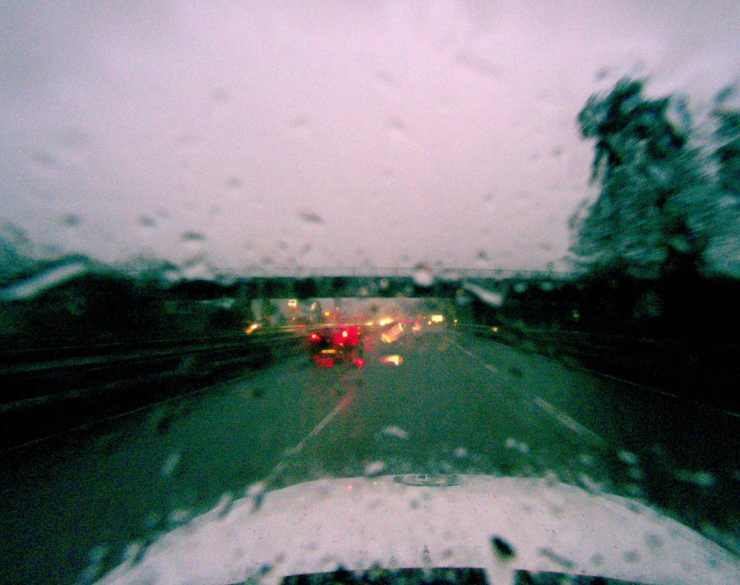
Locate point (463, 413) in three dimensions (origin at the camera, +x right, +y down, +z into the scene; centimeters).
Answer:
(154, 194, 642)

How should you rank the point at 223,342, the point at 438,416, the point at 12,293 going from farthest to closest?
the point at 12,293 > the point at 223,342 > the point at 438,416

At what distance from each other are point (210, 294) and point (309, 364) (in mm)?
38704

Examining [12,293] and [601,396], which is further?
[12,293]

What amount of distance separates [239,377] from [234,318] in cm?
6454

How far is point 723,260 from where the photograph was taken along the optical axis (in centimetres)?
1842

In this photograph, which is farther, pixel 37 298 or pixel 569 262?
pixel 37 298

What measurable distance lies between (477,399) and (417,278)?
132ft

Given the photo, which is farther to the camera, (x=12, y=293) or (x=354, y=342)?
(x=12, y=293)

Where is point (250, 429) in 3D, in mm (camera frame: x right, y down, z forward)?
(-1678, 1937, 5970)

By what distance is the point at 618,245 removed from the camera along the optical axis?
26586 mm

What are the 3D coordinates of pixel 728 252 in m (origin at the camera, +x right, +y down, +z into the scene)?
(18.96, -2.16, 19.60)

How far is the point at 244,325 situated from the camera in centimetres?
4915

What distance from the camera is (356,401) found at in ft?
25.8

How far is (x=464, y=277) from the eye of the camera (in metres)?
47.3

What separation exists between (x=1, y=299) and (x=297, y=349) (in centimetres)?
4345

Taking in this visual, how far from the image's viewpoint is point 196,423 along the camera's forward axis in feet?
21.1

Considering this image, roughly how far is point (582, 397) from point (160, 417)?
7.64 m

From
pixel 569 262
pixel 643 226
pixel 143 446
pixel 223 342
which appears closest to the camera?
pixel 143 446

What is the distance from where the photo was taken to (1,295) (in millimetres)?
43934

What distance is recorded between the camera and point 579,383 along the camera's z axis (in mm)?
9145

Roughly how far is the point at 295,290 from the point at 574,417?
45.0 metres

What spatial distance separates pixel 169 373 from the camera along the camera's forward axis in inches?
475
